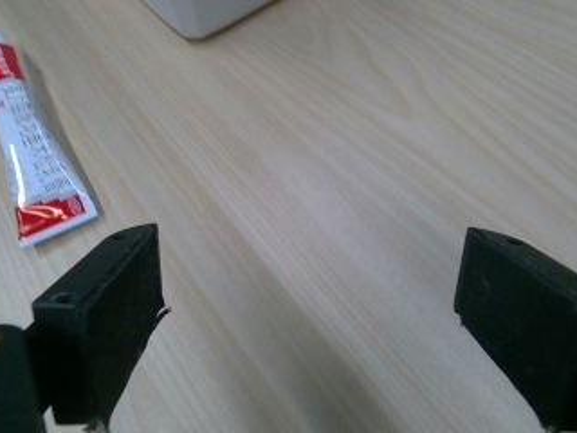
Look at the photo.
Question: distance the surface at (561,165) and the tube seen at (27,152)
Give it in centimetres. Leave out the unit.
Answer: 24.7

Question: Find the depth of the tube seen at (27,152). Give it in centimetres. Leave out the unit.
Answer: 17.6

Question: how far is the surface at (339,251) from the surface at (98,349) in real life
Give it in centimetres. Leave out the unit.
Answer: 11.7

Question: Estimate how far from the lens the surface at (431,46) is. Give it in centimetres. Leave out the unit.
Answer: 21.9

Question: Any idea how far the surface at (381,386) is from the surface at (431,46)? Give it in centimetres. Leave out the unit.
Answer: 17.9

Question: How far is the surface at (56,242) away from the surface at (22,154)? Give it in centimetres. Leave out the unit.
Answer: 4.5

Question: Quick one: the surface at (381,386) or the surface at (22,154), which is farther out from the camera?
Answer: surface at (22,154)

